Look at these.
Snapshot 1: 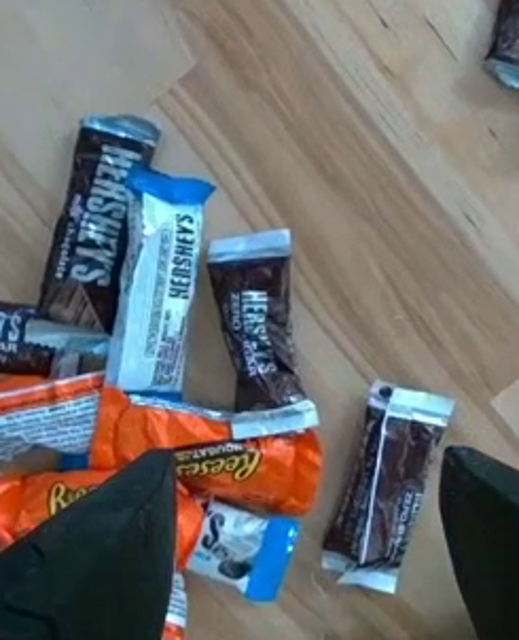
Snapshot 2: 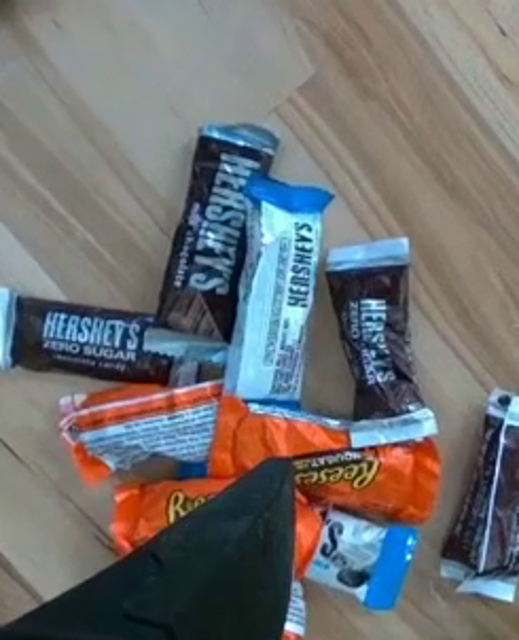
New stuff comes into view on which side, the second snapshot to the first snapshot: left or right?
Right
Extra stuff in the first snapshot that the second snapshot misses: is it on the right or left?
Right
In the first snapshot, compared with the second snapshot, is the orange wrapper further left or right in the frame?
Left
